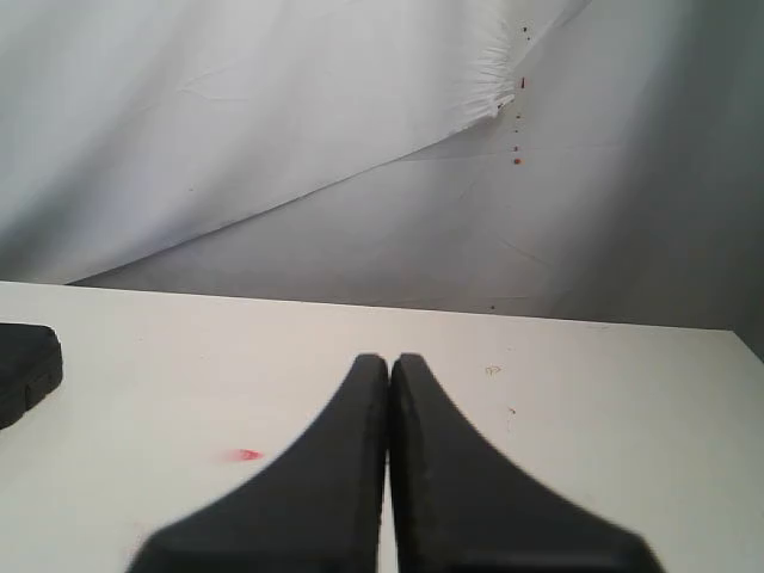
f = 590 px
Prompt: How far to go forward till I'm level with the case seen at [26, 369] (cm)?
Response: Around 31.2cm.

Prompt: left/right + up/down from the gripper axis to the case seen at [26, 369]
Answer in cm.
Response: Left: 27.7cm; down: 16.8cm.

